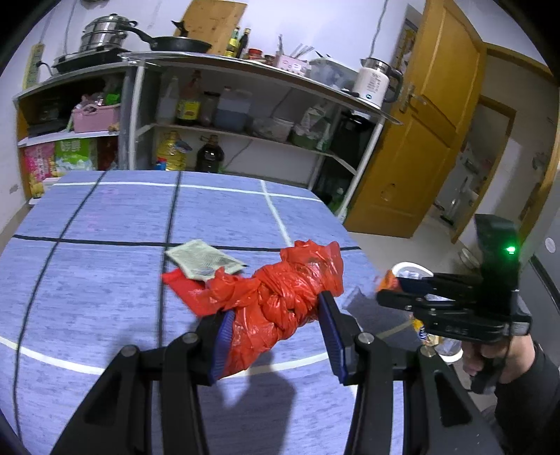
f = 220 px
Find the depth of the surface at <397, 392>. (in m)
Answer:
0.160
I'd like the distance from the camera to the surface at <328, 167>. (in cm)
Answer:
122.9
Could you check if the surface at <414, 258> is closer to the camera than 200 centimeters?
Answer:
Yes.
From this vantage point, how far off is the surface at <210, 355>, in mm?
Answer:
69
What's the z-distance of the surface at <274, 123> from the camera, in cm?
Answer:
96.9
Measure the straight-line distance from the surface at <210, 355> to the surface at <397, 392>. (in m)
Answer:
0.216
